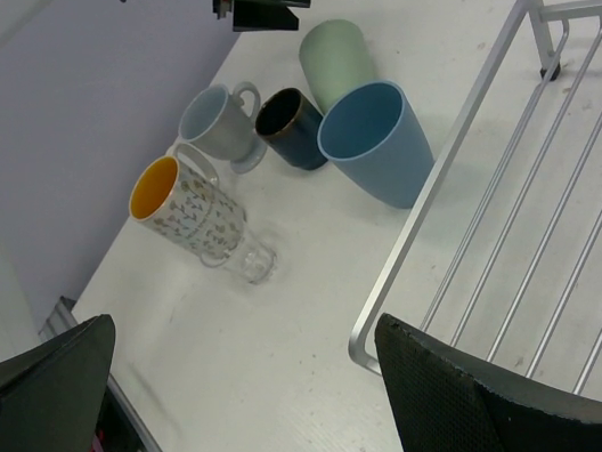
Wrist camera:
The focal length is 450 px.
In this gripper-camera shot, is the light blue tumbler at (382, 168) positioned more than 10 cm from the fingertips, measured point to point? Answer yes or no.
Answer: Yes
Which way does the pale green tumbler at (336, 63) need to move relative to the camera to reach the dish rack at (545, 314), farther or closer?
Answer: closer
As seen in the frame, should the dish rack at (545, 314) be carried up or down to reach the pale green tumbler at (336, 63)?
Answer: up
